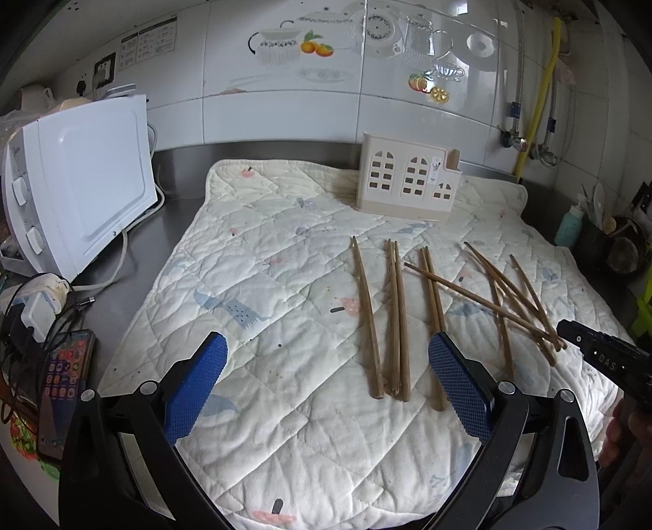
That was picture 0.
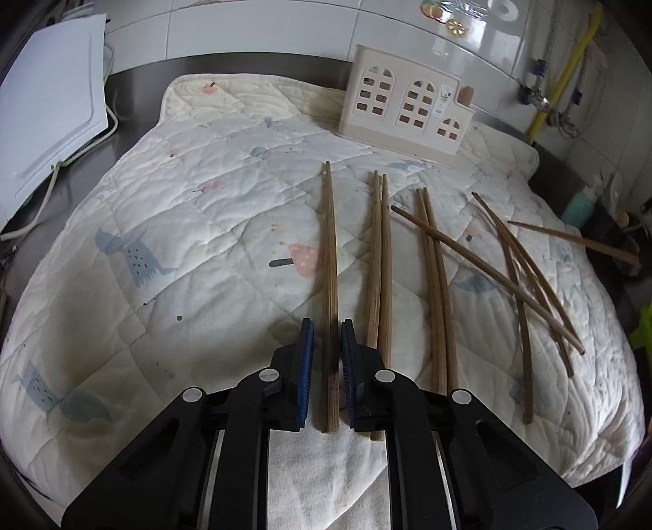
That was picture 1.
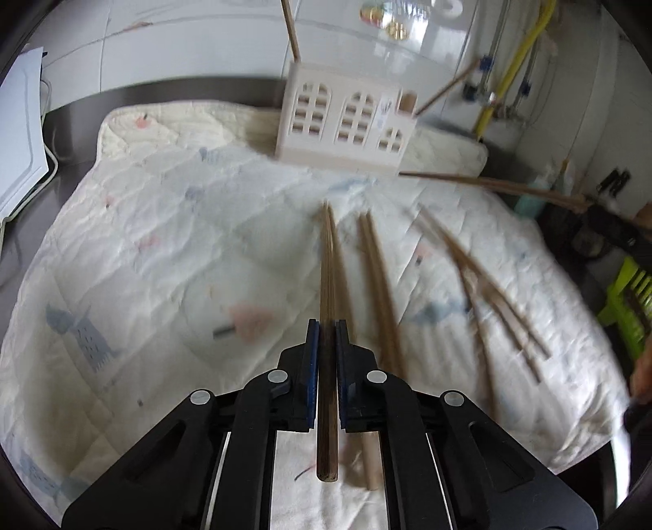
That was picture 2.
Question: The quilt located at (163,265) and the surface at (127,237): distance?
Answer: Somewhere around 57 millimeters.

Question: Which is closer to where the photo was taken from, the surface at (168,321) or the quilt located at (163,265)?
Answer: the surface at (168,321)

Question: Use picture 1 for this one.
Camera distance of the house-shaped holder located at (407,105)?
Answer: Estimated at 282 millimeters.

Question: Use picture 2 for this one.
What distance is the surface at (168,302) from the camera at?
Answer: 136 millimeters.

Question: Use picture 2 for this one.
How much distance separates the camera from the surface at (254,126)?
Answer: 326 millimeters from the camera.

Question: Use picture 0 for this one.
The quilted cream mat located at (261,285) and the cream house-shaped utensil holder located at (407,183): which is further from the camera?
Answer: The more distant is the cream house-shaped utensil holder.

